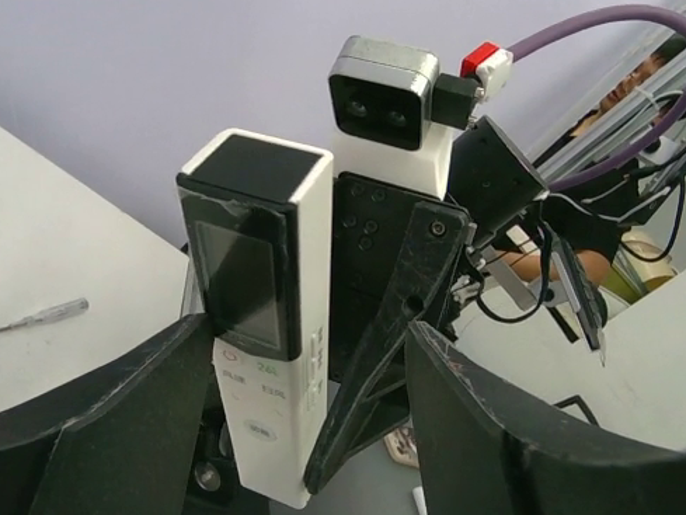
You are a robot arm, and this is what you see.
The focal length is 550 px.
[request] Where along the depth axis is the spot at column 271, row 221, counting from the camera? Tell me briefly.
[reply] Estimated at 11.3 cm.
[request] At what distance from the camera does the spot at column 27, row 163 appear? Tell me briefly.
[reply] Looks like 63.3 cm.
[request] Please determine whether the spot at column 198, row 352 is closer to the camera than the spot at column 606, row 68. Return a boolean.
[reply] True
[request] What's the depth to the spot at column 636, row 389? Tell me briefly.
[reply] Around 241.6 cm.
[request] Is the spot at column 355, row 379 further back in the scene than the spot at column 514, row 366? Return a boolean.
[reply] False
